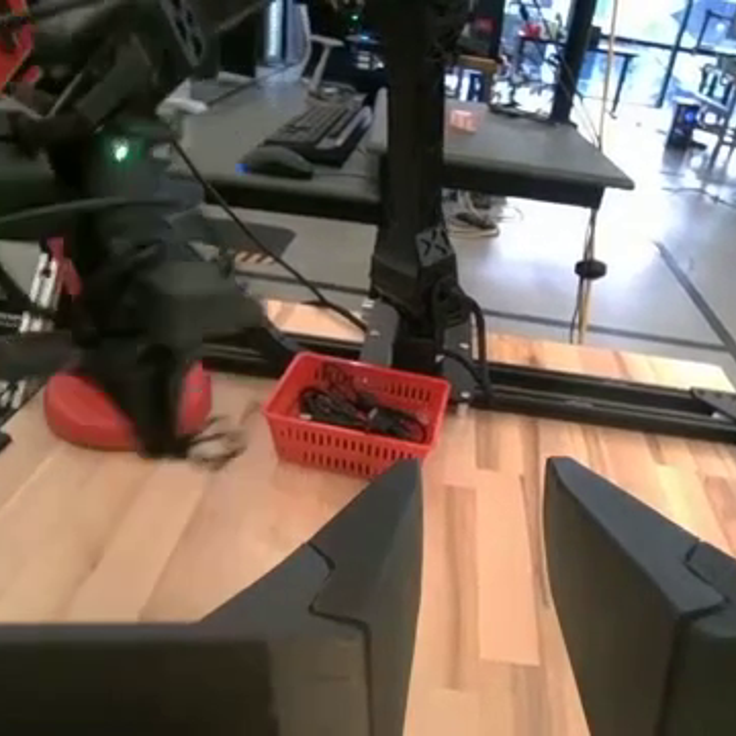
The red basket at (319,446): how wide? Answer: Around 15.1 cm
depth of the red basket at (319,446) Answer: Around 56.9 cm
